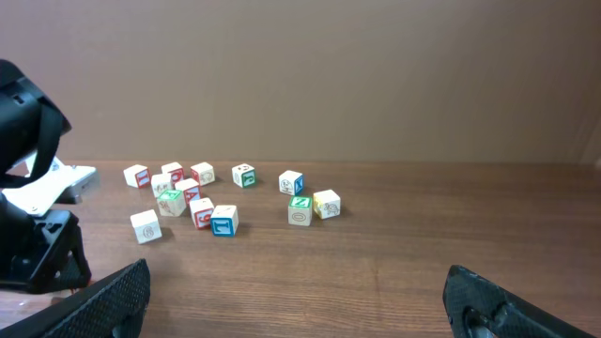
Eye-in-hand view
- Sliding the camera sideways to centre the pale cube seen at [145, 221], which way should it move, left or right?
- left
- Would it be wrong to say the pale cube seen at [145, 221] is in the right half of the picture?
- yes
